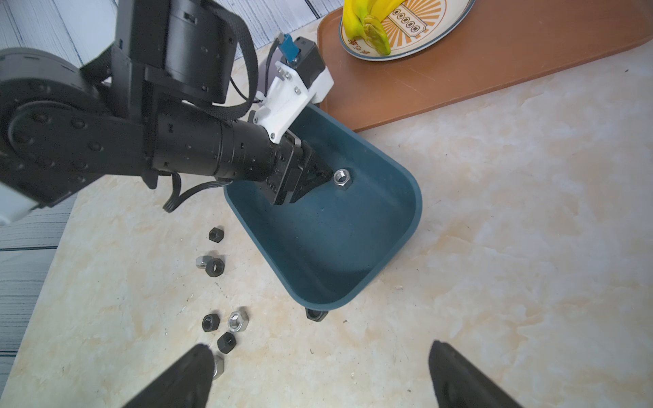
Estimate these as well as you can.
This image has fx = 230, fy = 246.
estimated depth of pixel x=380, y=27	29.4 centimeters
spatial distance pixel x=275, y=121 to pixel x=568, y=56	32.9 centimeters
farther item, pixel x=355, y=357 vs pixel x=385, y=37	pixel x=385, y=37
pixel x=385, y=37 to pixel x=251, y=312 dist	38.2 centimeters
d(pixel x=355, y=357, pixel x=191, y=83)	26.9 centimeters
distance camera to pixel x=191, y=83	15.2 centimeters
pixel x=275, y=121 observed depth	22.5 centimeters
